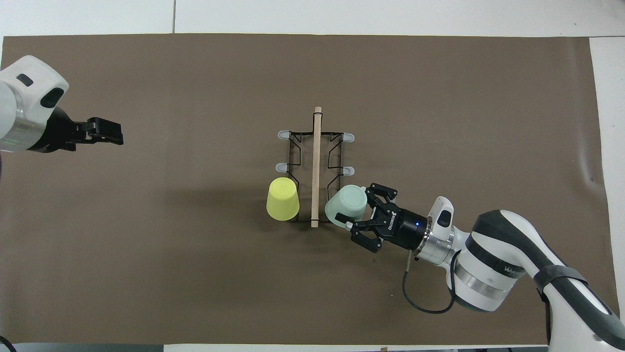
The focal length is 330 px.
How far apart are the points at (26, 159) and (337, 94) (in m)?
0.828
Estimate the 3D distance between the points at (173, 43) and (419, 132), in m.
0.695
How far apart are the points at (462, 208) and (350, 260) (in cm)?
31.3
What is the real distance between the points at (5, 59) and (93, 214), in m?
0.496
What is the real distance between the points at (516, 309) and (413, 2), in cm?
83.9
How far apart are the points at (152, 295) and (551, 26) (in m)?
1.252
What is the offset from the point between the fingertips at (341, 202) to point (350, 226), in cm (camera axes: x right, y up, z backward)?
1.6, -4.5, 3.1
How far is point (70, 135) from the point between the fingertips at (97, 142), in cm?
12.1
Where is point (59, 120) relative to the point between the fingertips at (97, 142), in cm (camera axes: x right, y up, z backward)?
3.3, 1.8, 13.6
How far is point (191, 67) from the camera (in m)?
0.888
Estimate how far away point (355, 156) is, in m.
0.867
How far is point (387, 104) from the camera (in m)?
0.879
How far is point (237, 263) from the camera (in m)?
0.837
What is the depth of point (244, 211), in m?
0.849
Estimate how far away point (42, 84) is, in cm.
43.0
